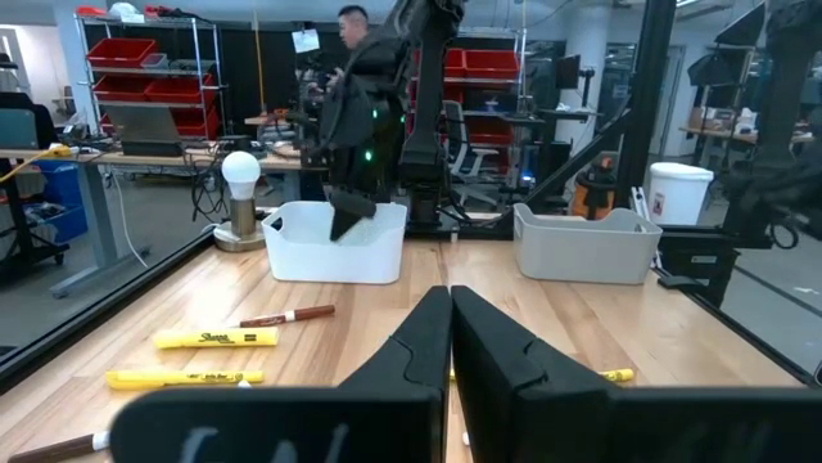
What offset, measured in the gripper's frame, separates the fingertips from the yellow marker @ <240, 336>? Reply in plain English.
To land the fingertips on the yellow marker @ <240, 336>, translate the gripper 19.2 cm to the left, 19.0 cm down and 27.3 cm forward.

